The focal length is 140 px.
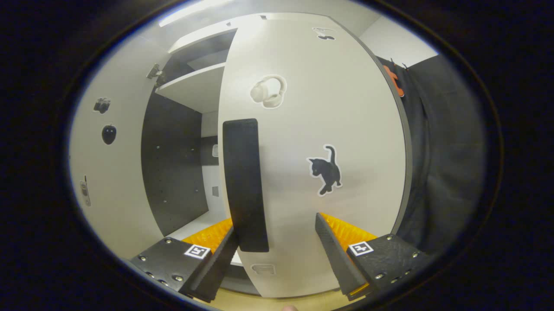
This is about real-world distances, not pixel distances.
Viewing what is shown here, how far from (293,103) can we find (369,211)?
183mm

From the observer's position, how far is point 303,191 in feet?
0.474

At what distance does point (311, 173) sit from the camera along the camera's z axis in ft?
0.473

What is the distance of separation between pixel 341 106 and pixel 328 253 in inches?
6.94

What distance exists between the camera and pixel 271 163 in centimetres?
14.5

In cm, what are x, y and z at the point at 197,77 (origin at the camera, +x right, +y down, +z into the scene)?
(-18.4, -21.3, 22.4)

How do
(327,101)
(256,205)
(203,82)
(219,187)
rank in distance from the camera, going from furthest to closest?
(219,187)
(203,82)
(327,101)
(256,205)

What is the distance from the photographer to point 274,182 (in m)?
0.145

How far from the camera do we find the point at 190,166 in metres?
0.393

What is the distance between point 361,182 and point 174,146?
443 millimetres

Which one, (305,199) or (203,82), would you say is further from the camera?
(203,82)

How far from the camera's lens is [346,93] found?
0.141 m

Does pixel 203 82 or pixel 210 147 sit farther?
pixel 210 147

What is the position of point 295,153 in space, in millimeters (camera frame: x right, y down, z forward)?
(19, -6, 144)

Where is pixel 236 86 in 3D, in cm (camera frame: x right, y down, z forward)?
(-5.1, -10.3, 14.6)

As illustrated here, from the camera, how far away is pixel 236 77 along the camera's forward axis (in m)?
0.146

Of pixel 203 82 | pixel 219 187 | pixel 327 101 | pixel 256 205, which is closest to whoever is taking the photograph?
pixel 256 205

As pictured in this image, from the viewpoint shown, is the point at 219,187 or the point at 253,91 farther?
the point at 219,187

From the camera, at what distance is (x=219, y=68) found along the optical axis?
21.5 cm

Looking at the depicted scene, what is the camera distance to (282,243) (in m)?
0.145

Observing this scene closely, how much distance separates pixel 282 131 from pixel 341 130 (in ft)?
0.220

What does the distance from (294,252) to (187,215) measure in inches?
14.25
